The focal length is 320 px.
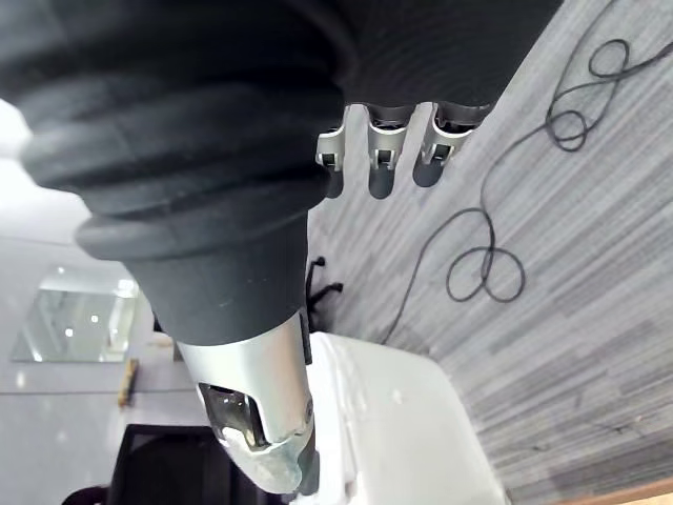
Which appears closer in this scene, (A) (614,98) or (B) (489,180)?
(A) (614,98)

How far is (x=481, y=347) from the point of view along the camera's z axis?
0.85 meters

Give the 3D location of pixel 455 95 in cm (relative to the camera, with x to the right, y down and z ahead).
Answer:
(2.9, -3.8, 7.3)

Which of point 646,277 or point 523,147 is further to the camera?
point 523,147

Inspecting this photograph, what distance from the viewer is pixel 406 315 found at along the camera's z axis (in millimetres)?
1173

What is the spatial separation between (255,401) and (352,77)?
7.9cm

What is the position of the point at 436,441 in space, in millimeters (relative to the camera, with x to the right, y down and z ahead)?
(255, 415, 742)

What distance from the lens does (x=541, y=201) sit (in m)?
0.72

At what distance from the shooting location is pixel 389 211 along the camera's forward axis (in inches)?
52.89

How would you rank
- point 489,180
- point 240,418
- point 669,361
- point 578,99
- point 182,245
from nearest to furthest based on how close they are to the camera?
point 182,245, point 240,418, point 669,361, point 578,99, point 489,180

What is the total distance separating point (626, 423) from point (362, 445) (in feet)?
1.54

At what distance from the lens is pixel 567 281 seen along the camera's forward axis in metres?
0.66

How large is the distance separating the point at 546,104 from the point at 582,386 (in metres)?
0.61

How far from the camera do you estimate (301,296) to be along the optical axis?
77 mm

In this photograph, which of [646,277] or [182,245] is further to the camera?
[646,277]

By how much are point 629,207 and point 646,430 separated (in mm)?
382

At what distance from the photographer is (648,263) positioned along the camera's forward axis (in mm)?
535

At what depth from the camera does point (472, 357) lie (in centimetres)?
86.8

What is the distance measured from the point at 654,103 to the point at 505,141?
1.021 feet

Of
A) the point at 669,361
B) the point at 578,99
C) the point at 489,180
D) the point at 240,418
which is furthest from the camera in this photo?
the point at 489,180

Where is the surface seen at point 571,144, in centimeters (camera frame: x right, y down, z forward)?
(51.3, -24.9, 66.7)

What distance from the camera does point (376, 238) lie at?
1428 millimetres

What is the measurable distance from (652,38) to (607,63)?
0.08 meters
